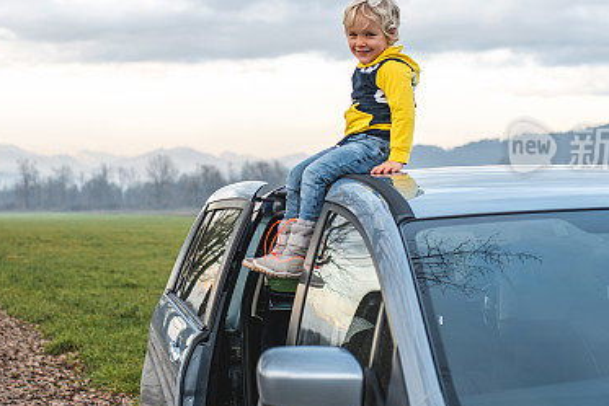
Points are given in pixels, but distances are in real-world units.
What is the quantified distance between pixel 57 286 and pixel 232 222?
16.4 meters

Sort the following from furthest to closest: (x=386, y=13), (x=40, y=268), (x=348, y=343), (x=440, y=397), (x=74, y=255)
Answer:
(x=74, y=255) > (x=40, y=268) > (x=386, y=13) > (x=348, y=343) > (x=440, y=397)

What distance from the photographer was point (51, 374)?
10.3 m

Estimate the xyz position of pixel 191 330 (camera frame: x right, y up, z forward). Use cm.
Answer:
(-53, -59, 447)

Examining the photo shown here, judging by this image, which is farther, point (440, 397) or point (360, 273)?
point (360, 273)

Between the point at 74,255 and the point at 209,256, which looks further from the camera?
the point at 74,255

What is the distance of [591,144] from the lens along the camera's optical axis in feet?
16.8

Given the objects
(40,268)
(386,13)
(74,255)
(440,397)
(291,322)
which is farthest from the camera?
(74,255)

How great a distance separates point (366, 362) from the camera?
9.14 ft

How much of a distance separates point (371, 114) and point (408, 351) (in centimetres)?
247

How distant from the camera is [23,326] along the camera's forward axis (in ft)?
45.8

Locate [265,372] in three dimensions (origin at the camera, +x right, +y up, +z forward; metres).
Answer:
(-0.11, -0.46, 2.61)

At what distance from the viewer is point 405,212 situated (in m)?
3.00

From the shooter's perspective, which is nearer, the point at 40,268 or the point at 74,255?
the point at 40,268

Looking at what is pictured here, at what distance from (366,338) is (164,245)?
43.1 metres

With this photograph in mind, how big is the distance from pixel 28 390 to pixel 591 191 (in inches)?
289

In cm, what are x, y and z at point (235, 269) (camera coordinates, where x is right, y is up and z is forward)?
(-32, -31, 440)

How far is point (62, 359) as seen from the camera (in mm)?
11201

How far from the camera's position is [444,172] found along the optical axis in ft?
13.3

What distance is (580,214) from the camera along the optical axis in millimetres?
3081

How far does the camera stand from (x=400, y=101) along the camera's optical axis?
4.72 m

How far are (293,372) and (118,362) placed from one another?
8320mm

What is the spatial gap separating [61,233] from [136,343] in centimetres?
4926
